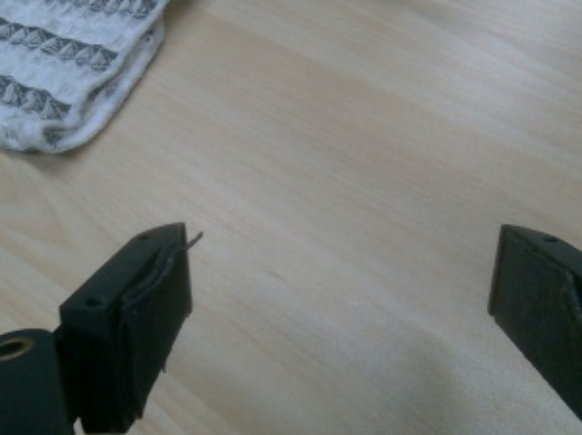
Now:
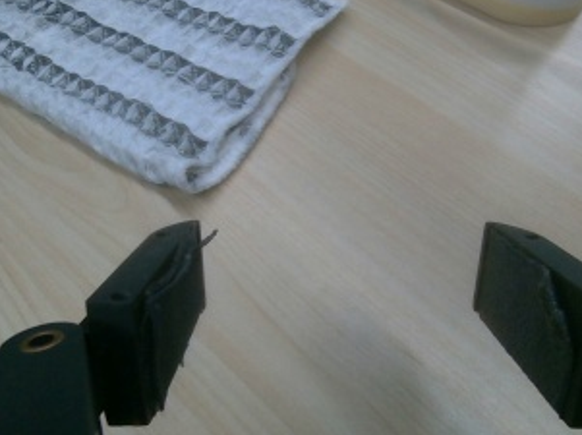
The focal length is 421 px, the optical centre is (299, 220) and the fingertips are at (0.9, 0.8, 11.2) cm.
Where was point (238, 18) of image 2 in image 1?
out of view
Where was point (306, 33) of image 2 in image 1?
out of view
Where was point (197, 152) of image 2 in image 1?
[62, 116]
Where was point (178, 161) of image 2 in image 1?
[35, 122]
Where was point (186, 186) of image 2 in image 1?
[46, 146]
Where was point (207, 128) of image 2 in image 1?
[70, 92]
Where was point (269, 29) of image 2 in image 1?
out of view
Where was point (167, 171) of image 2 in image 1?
[24, 133]
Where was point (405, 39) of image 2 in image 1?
out of view
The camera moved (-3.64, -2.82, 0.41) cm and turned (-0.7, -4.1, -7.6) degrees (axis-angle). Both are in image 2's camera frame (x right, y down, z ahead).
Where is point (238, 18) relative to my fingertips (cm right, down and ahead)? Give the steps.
Match in image 1: out of view, so can't triangulate
Depth ≈ 21.0 cm
Right of the camera = (x - centre x) × depth / focal length = (238 - 299) × 21.0 / 421 = -3.0 cm
Down from the camera = (y - centre y) × depth / focal length = (18 - 220) × 21.0 / 421 = -10.1 cm
Offset = (right, down, depth) - fingertips = (-3.0, -10.1, 21.0) - (0.9, 0.8, 11.2) = (-3.9, -10.9, 9.8) cm
Would closing now pinch that exact spot? no
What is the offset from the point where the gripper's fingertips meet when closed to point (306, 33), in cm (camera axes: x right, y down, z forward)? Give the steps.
Match in image 1: out of view, so can't triangulate
Depth ≈ 19.5 cm
Right of the camera = (x - centre x) × depth / focal length = (306 - 299) × 19.5 / 421 = 0.3 cm
Down from the camera = (y - centre y) × depth / focal length = (33 - 220) × 19.5 / 421 = -8.7 cm
Offset = (right, down, depth) - fingertips = (0.3, -8.7, 19.5) - (0.9, 0.8, 11.2) = (-0.6, -9.5, 8.3) cm
Would closing now pinch that exact spot? no
